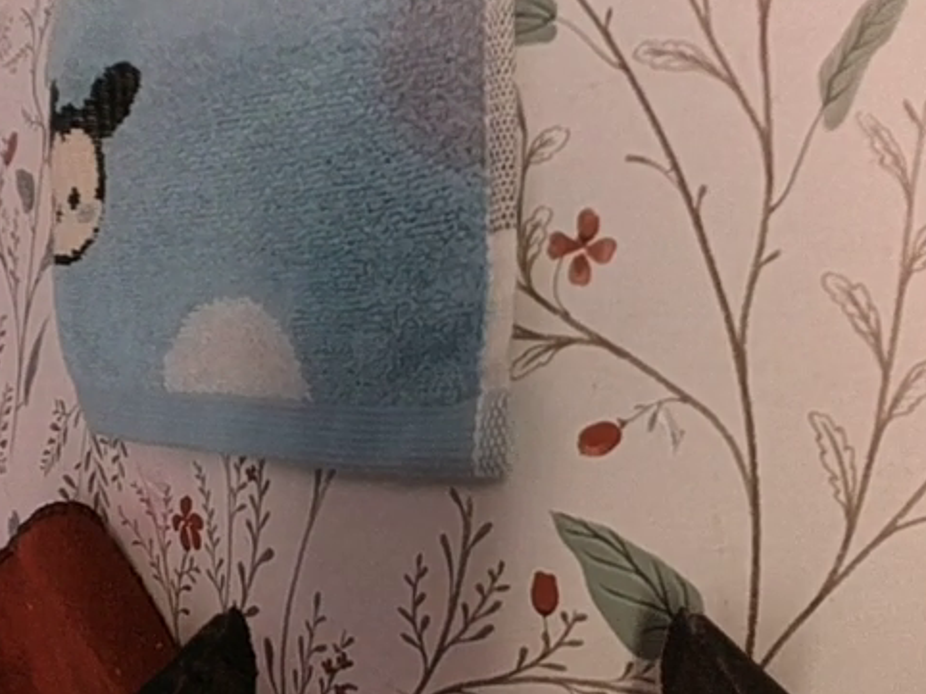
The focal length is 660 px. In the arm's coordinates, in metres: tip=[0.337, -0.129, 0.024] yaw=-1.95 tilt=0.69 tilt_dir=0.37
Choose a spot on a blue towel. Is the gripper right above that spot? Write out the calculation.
Blue towel: pixel (281, 49)
Where the gripper would land: (522, 602)
Gap right in the image ≈ -0.058 m
Gap up in the image ≈ 0.118 m
Image right, in the arm's axes = (cos(yaw), sin(yaw)) = (cos(-1.95), sin(-1.95)) = (-0.370, -0.929)
Image up, in the arm's axes = (-sin(yaw), cos(yaw)) = (0.929, -0.370)
Move = gap right · image right + gap up · image up = -0.058 · (-0.370, -0.929) + 0.118 · (0.929, -0.370) = (0.131, 0.010) m
Goal = tip + move = (0.337, -0.129) + (0.131, 0.010) = (0.468, -0.119) m
Length of the move = √(0.131² + 0.010²) = 0.131 m
Lined up (within 0.02 m)? 0.131 ≥ 0.02, so no
